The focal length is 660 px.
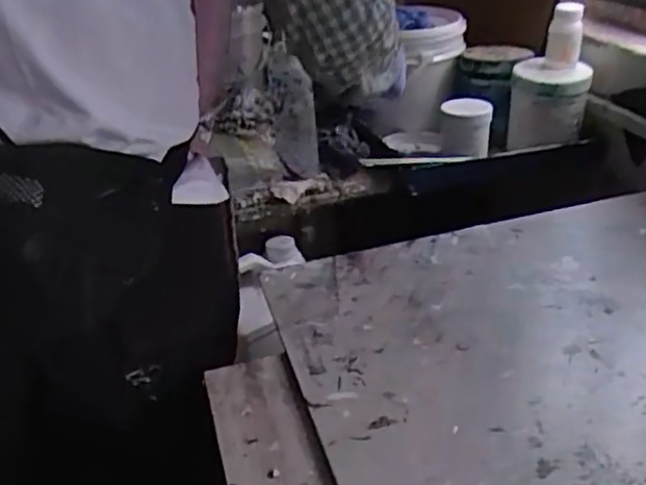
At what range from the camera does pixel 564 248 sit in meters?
0.794

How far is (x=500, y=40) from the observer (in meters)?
1.212

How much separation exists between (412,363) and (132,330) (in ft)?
0.847

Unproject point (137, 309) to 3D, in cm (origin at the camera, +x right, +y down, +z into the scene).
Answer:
(-16.3, 5.9, 58.2)

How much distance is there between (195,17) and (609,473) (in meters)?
0.499

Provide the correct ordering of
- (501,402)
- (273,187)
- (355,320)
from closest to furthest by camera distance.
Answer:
(501,402)
(355,320)
(273,187)

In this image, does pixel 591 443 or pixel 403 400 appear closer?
pixel 591 443

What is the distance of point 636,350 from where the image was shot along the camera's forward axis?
625 millimetres

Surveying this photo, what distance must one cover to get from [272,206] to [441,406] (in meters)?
0.516

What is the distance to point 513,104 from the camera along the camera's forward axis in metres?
1.040

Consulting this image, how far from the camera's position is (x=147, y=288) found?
23.09 inches

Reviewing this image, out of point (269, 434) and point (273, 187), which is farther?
point (273, 187)

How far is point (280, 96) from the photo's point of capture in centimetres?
100.9

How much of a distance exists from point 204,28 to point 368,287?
32.9 cm

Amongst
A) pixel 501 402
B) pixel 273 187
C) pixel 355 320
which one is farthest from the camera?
pixel 273 187

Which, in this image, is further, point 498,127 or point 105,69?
point 498,127

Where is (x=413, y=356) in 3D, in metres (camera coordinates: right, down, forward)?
(0.087, 0.109, 0.634)

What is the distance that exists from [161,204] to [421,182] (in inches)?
20.72

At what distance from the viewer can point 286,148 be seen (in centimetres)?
106.8

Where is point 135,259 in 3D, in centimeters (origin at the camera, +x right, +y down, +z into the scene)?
(-16.2, 1.5, 57.2)

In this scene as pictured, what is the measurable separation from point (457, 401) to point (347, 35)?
13.26 inches

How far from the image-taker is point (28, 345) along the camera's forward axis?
56.6cm

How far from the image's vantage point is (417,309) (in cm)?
70.7
